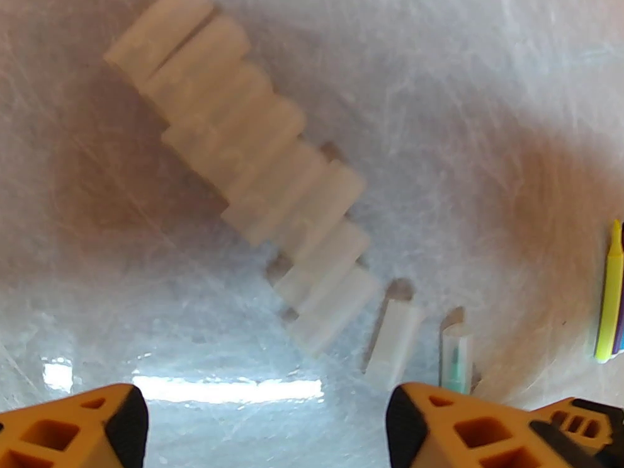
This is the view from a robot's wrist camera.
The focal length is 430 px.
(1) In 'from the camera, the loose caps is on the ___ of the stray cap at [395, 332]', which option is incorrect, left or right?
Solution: right
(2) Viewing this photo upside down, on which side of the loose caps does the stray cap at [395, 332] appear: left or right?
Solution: left
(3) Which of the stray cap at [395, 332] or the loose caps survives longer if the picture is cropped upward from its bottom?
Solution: the loose caps
